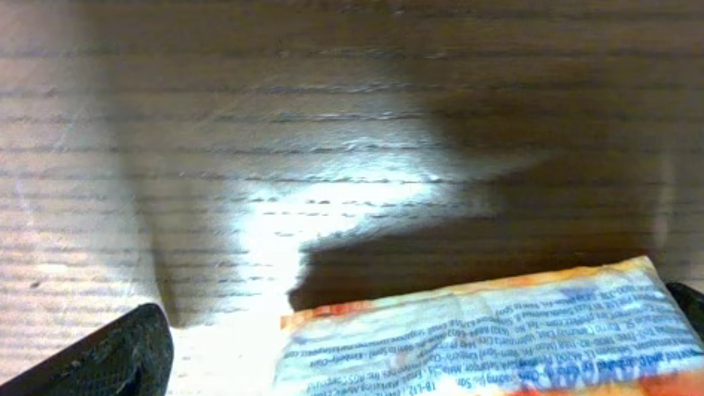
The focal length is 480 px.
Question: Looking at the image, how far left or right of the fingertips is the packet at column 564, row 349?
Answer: right 2.7cm

